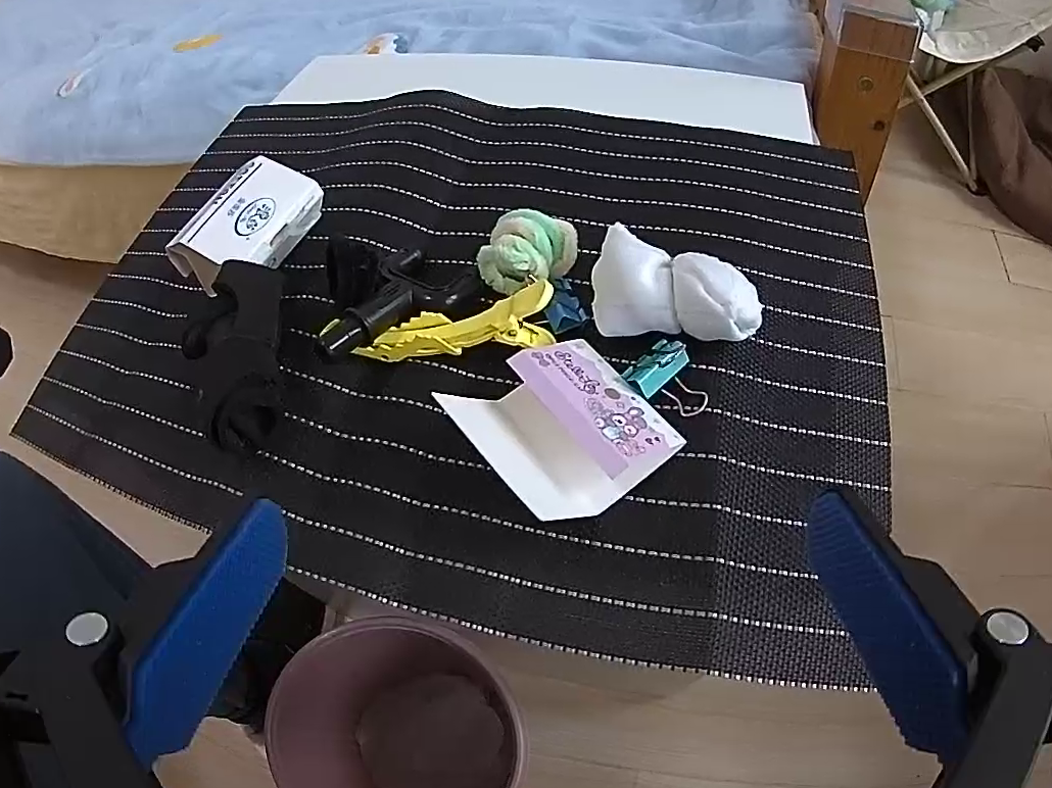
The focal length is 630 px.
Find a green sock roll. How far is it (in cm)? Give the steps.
Pixel: (528, 247)
Opposite edges: (476, 264), (576, 232)
Size in pixels = √((576 - 476)² + (264 - 232)²) = 105 px
Physical size ≈ 4.7 cm
Distance = focal length × physical size / size in pixels = 630 × 4.7 / 105 = 28.2 cm
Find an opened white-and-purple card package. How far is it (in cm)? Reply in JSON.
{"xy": [574, 438], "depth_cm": 22.3}
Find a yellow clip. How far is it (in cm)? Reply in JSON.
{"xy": [464, 333], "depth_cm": 25.8}
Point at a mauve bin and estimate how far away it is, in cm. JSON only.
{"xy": [395, 742], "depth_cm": 51.8}
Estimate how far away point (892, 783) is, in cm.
47.3
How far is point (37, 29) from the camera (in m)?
0.92
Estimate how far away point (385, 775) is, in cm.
49.7
